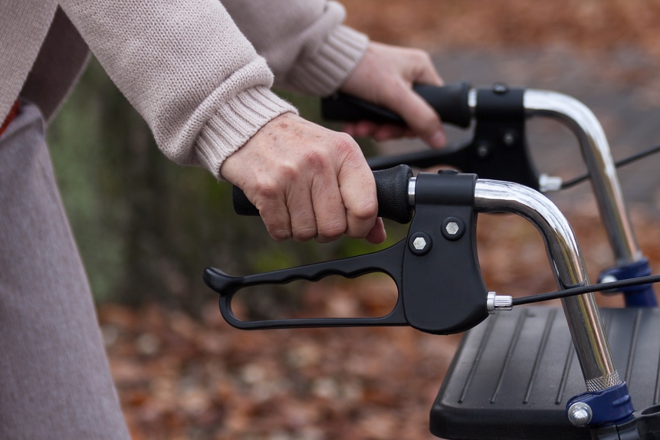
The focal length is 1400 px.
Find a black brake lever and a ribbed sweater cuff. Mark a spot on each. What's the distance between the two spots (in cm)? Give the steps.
Black brake lever: pixel (408, 264), depth ≈ 101.5 cm
Ribbed sweater cuff: pixel (238, 125), depth ≈ 103.6 cm
Gap in the image plane ≈ 16.0 cm
Depth gap = 103.6 − 101.5 = 2.1 cm
Total distance = √(gap in the image plane² + depth gap²) = √(16.0² + 2.1²) = 16.1 cm
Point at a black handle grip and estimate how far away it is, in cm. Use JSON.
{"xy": [385, 195], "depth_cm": 102.2}
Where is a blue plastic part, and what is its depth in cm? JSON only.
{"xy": [607, 405], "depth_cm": 102.4}
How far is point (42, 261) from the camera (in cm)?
120.9
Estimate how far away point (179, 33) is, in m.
1.028
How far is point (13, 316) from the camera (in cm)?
119.6
